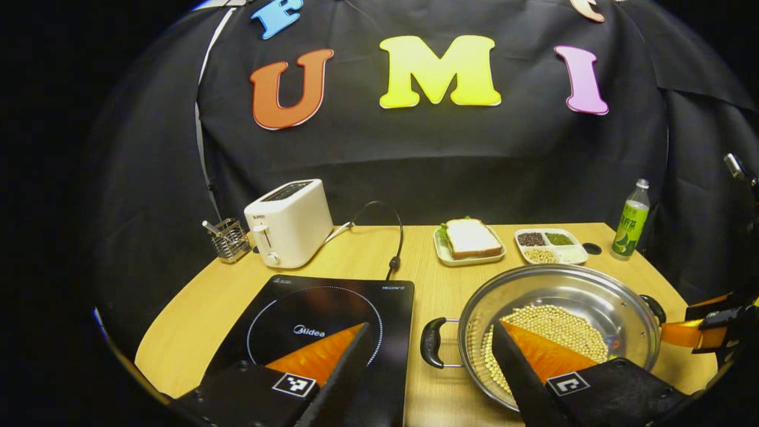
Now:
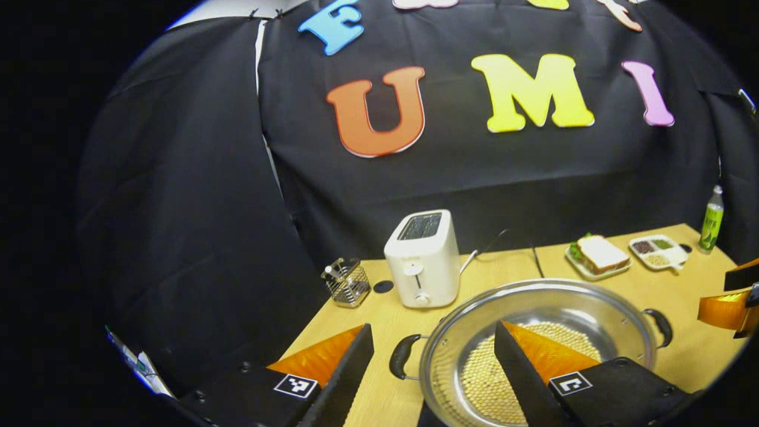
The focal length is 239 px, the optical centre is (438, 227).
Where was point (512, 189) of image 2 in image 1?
[393, 165]
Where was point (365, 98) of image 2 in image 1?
[279, 77]
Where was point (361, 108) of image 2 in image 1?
[274, 86]
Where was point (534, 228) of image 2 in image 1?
[420, 208]
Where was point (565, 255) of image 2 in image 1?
[432, 235]
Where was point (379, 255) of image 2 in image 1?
hidden
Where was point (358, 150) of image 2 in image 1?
[264, 123]
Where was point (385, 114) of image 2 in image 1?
[291, 92]
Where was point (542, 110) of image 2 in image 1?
[441, 88]
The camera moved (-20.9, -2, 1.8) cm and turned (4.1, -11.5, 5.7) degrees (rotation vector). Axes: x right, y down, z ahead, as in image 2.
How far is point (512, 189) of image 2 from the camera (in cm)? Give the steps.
Match in image 1: (393, 165)
Lens distortion: too large to triangulate
Estimated depth: about 61.6 cm
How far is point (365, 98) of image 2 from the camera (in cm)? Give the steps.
Match in image 1: (279, 77)
Lens distortion: too large to triangulate
Estimated depth: about 56.9 cm
